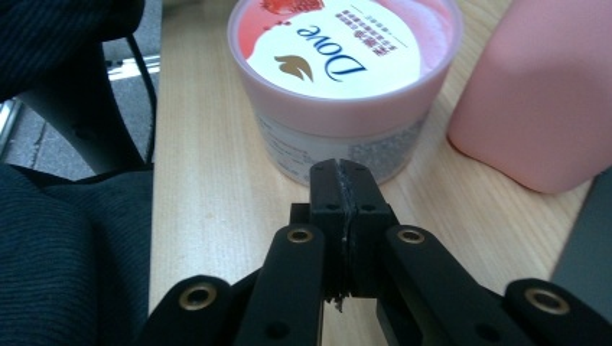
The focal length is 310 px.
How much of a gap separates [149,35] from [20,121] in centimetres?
54.7

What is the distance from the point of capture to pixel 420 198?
0.162 m

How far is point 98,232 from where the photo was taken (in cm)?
20.6

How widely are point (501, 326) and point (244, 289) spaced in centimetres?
4.5

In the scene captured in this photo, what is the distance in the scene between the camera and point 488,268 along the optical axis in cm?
14.2

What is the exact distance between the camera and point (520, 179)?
0.157 m

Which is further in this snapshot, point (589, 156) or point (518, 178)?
point (518, 178)

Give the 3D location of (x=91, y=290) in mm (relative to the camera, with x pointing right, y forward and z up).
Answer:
(-114, 166, -63)

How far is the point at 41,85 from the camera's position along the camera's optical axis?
293 mm

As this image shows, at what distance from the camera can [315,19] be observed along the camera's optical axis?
0.439 ft

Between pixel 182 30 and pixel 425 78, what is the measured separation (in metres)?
0.214

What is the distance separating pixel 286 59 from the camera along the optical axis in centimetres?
12.3

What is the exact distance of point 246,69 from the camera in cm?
12.1

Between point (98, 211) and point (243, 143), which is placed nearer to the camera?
point (243, 143)

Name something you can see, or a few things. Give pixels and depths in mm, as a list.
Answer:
- pink bottle [537,92]: 118 mm

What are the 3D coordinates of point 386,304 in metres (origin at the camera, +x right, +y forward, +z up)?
(0.019, 0.072, -0.031)

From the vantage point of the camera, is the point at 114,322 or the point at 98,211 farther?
the point at 98,211

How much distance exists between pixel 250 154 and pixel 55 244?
11.6 cm
